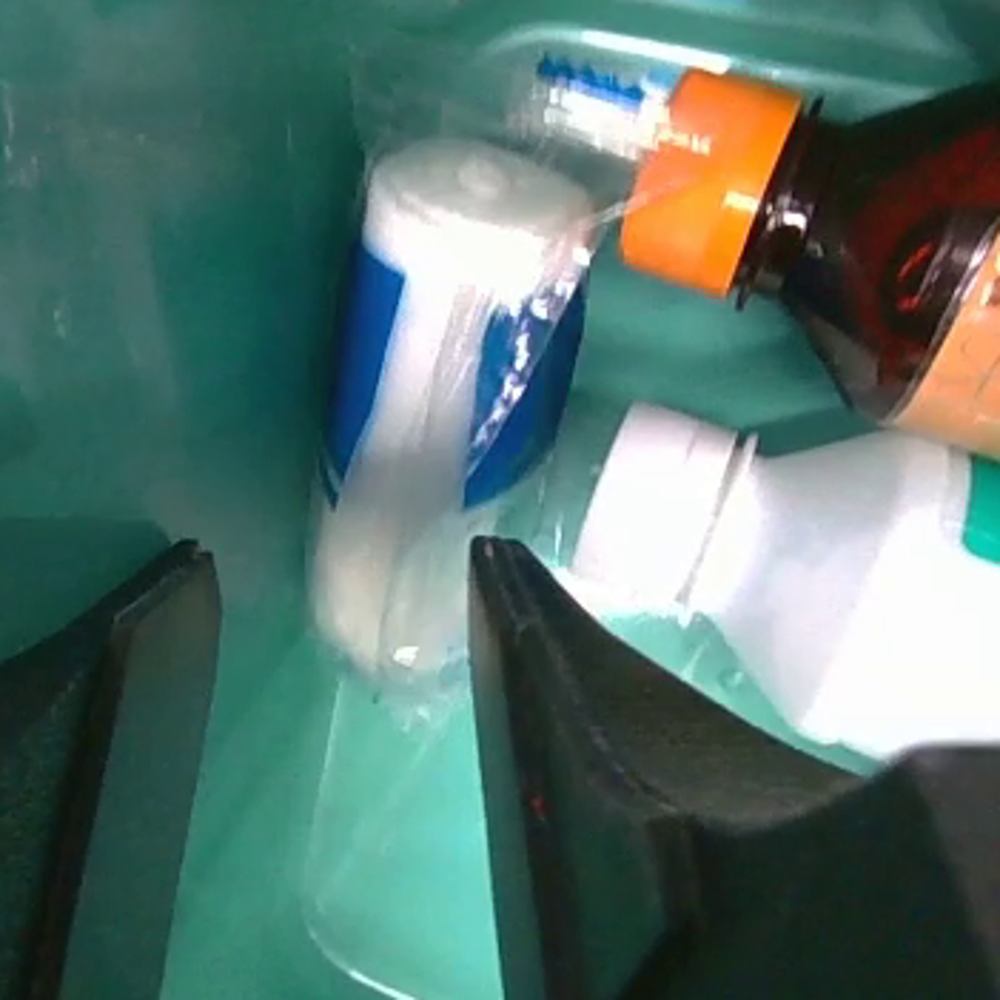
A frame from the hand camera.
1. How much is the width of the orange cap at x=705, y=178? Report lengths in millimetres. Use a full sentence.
The orange cap at x=705, y=178 is roughly 14 mm across.
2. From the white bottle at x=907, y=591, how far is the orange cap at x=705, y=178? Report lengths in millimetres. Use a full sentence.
The distance from the white bottle at x=907, y=591 to the orange cap at x=705, y=178 is 57 mm.
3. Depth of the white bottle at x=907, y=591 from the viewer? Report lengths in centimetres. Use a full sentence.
The depth of the white bottle at x=907, y=591 is 13.7 cm.
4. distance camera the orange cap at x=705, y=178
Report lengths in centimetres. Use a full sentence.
From the viewpoint of this photo, the orange cap at x=705, y=178 is 13.8 cm away.
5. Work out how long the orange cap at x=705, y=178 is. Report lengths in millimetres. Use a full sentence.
The physical length of the orange cap at x=705, y=178 comes to roughly 26 mm.
